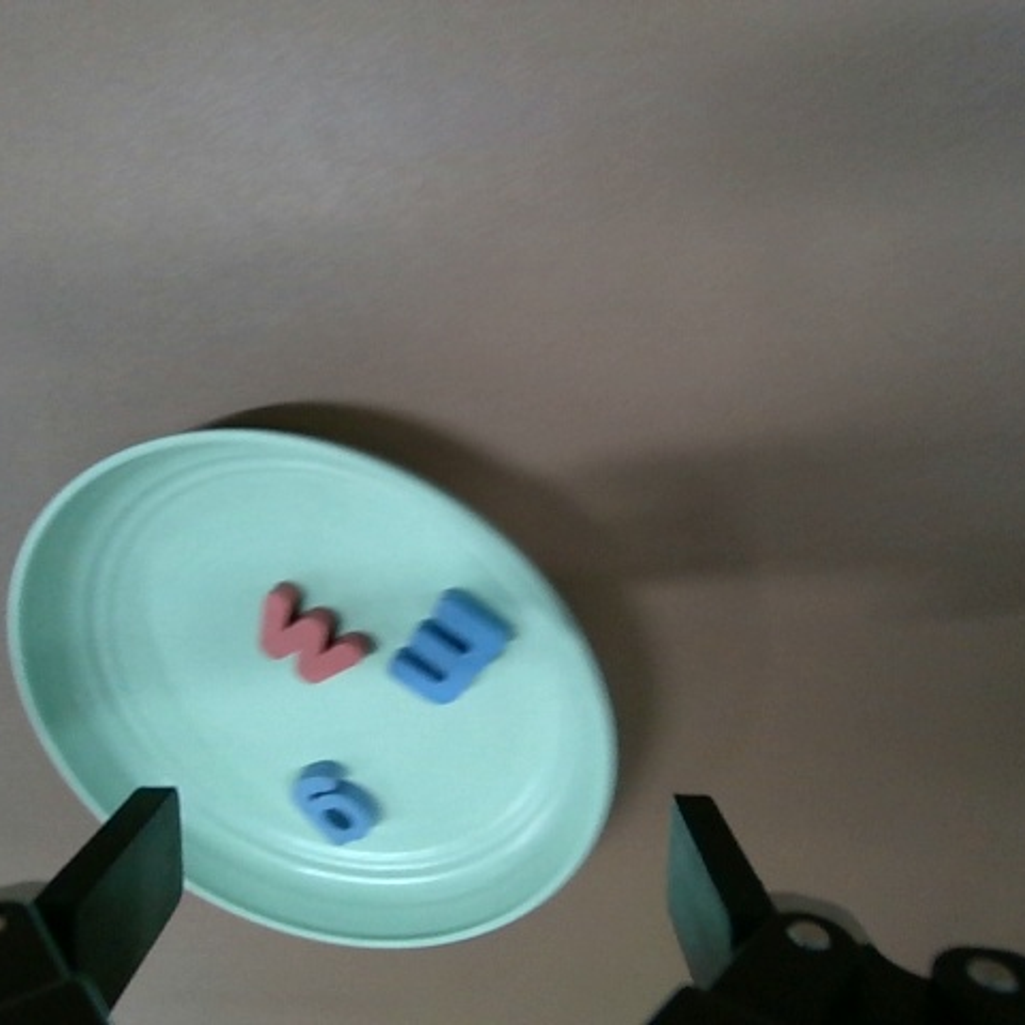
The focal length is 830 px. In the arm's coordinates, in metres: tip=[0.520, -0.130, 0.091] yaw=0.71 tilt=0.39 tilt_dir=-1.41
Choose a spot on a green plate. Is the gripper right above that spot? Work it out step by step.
Green plate: at (152, 560)
Going straight down, the gripper lands at: (508, 605)
Gap right in the image ≈ -0.120 m
Gap up in the image ≈ 0.003 m
Image right, in the arm's axes = (cos(yaw), sin(yaw)) = (cos(0.71), sin(0.71)) = (0.758, 0.652)
Image up, in the arm's axes = (-sin(yaw), cos(yaw)) = (-0.652, 0.758)
Move = gap right · image right + gap up · image up = -0.120 · (0.758, 0.652) + 0.003 · (-0.652, 0.758) = (-0.093, -0.076) m
Target = tip + move = (0.520, -0.130) + (-0.093, -0.076) = (0.427, -0.206) m
Length of the move = √((-0.093)² + (-0.076)²) = 0.120 m
Lined up (within 0.02 m)? 0.120 ≥ 0.02, so no
